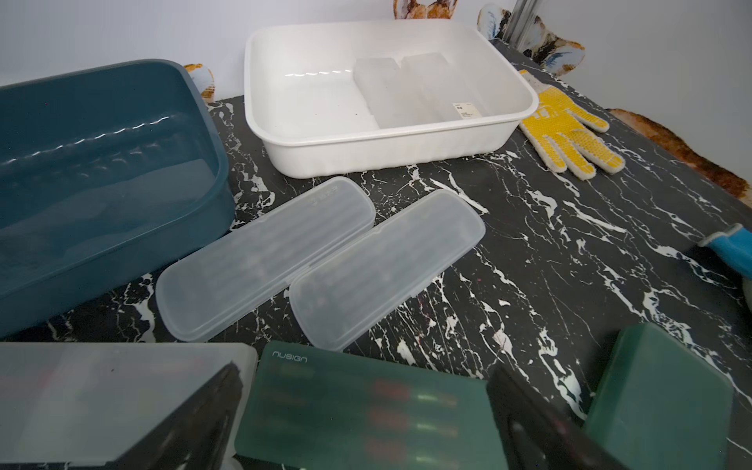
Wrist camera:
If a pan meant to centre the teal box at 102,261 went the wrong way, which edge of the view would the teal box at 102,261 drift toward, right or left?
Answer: left
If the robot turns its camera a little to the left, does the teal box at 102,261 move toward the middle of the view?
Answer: yes
